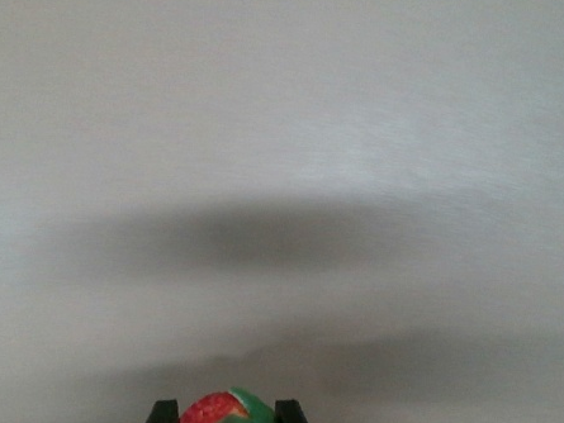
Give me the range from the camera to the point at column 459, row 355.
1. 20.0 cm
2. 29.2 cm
1
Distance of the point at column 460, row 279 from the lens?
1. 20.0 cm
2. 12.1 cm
1
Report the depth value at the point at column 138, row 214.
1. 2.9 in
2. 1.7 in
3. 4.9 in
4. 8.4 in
4
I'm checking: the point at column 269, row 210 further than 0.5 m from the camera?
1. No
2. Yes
1
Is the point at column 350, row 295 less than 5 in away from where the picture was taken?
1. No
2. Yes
1
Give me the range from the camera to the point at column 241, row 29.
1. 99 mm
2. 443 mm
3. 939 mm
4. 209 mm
4
